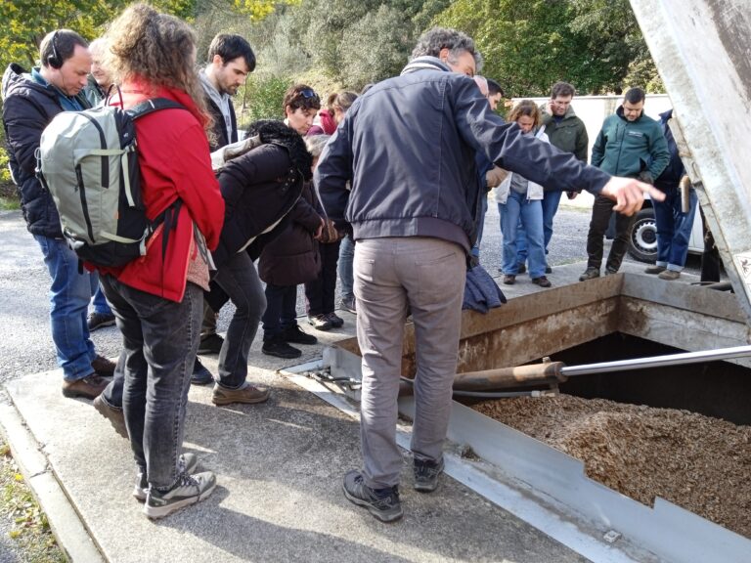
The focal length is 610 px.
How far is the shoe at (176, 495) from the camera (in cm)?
227.3
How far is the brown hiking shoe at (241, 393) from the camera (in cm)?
302.3
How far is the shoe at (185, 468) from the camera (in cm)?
229.8
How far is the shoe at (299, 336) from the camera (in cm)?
403.4
